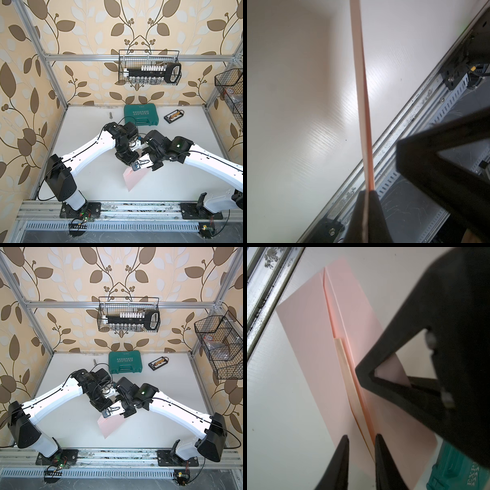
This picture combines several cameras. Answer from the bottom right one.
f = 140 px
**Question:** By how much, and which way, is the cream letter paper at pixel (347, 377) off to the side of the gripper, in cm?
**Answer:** 1.1 centimetres to the left

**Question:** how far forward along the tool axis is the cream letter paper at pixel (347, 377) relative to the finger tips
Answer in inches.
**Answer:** 1.5 inches

